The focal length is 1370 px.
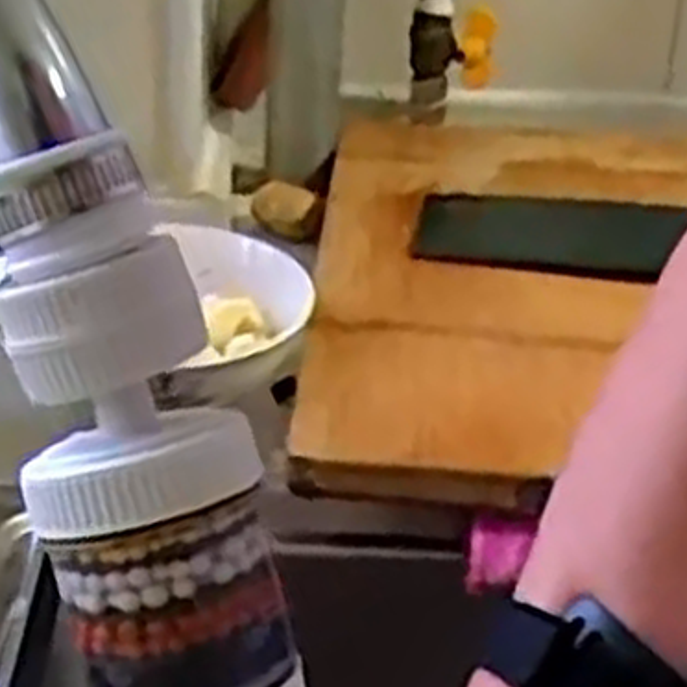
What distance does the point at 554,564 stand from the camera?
42.3cm

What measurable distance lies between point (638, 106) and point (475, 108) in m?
0.116

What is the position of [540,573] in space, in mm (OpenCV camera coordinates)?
(61, 71, 427)

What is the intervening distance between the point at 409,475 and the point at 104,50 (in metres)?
0.380

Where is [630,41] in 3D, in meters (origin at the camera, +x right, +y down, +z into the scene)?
(0.201, -0.212, 0.983)

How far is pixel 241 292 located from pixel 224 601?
17.82 inches

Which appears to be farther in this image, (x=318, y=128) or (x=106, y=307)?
(x=318, y=128)

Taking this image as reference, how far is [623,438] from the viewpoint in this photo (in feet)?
1.386

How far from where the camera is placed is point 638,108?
0.995 metres

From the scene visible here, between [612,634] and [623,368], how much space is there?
0.272ft

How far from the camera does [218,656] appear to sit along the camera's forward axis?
22.9 cm

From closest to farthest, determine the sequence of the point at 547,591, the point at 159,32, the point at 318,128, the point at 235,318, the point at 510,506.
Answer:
the point at 547,591, the point at 510,506, the point at 235,318, the point at 159,32, the point at 318,128

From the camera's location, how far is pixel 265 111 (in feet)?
3.235

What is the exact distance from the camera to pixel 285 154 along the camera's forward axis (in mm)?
944

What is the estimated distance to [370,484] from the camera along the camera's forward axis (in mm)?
572

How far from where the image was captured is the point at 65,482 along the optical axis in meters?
0.222

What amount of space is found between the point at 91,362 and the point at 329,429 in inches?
14.40

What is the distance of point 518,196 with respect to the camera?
854 millimetres

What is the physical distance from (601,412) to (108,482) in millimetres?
247

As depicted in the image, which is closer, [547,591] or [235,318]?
[547,591]

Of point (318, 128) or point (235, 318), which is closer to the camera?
point (235, 318)

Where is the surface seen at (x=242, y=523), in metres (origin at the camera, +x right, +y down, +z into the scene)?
(-0.017, 0.031, 0.233)

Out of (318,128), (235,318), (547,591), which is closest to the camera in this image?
(547,591)
